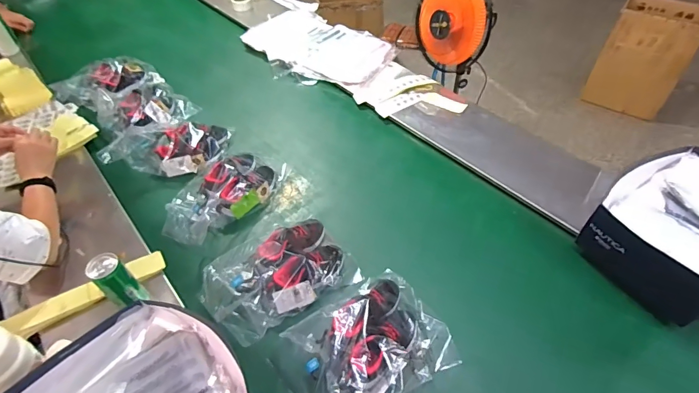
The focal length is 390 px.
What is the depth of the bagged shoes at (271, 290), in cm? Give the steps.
Edge pixels: (210, 315), (335, 244)
True size ≈ 30.5 cm
Apparent size = √((335 - 210)² + (315 - 244)²) = 144 px
Depth = focal length × true size / apparent size = 390 × 30.5 / 144 = 82.6 cm
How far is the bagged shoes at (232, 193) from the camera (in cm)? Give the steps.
Edge pixels: (164, 234), (285, 163)
True size ≈ 35.8 cm
Apparent size = √((285 - 164)² + (234 - 163)²) = 140 px
Depth = focal length × true size / apparent size = 390 × 35.8 / 140 = 99.7 cm
